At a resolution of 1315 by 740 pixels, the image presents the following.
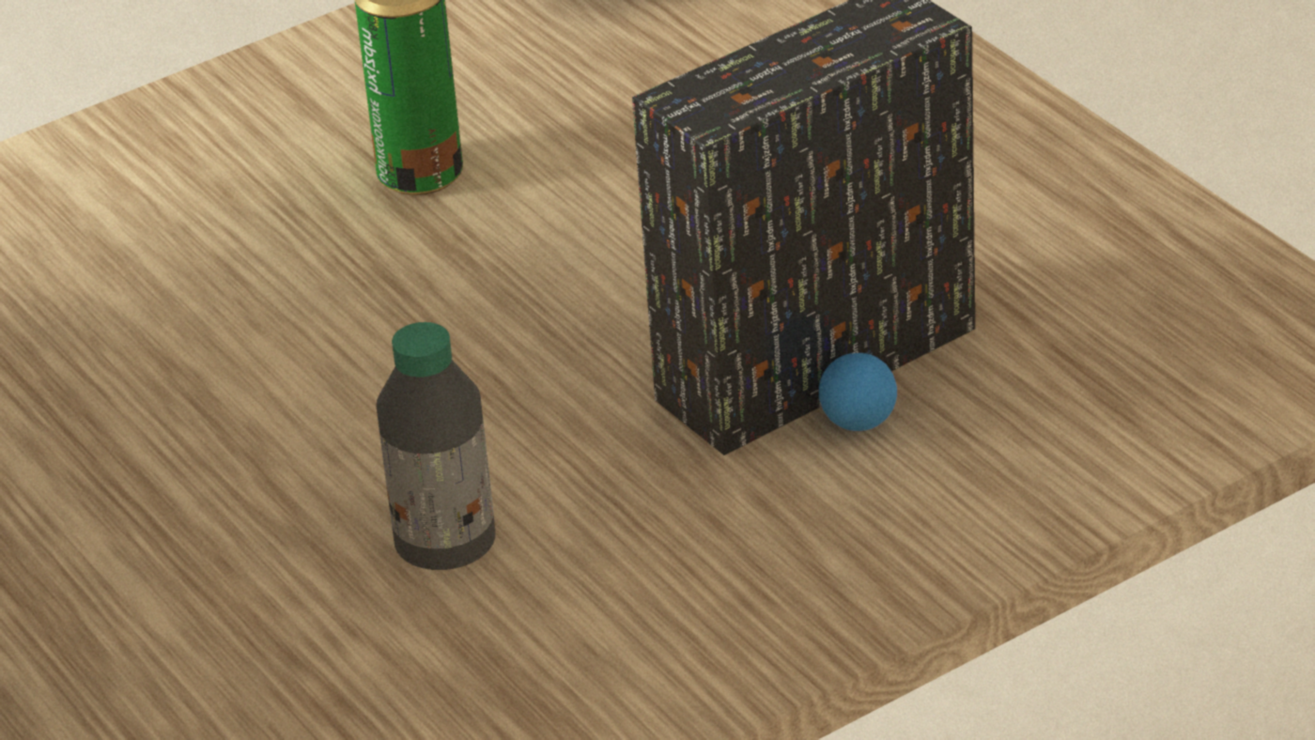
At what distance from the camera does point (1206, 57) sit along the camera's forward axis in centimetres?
368.5

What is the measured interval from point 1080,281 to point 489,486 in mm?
392

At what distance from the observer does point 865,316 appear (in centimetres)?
207.6

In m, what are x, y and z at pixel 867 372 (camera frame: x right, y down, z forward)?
(0.114, 0.001, 2.046)

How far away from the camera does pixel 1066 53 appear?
12.162 ft

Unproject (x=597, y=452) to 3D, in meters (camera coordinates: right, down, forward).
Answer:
(-0.033, 0.045, 2.070)

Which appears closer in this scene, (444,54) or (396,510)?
(396,510)

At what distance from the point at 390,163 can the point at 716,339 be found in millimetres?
336

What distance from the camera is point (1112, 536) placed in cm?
198.7

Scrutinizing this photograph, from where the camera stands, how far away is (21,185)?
2.314 meters

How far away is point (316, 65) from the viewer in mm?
2403

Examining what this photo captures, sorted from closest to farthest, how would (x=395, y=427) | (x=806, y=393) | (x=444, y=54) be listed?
(x=395, y=427) → (x=806, y=393) → (x=444, y=54)

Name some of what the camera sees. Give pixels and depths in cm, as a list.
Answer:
- box (806, 211): 200.6 cm

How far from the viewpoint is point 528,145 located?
2316mm

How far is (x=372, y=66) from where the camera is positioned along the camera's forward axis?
7.308 feet

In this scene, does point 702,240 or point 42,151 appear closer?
point 702,240

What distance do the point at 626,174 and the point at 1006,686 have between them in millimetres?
841

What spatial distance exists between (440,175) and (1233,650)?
996mm
